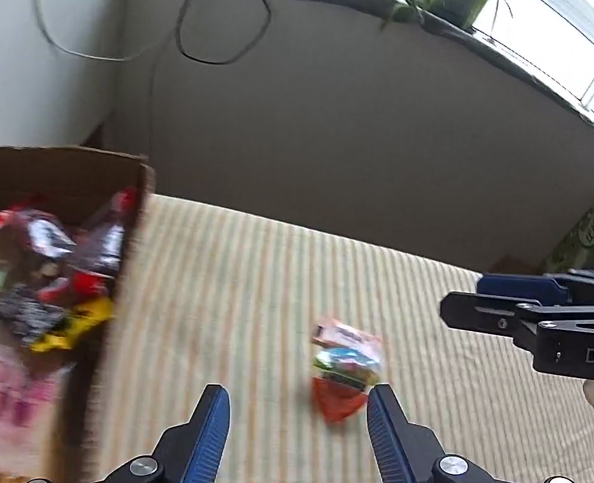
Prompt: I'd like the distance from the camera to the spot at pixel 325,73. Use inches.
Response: Approximately 23.1 in.

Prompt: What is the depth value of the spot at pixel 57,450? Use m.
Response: The camera is 0.120 m from the spot at pixel 57,450.

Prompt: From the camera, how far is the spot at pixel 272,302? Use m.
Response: That's 0.257 m.

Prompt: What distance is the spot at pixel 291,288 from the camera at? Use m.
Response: Looks like 0.272 m.

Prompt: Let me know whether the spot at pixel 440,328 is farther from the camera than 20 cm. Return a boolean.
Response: true

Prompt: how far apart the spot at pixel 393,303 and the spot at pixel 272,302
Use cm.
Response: 10.1 cm

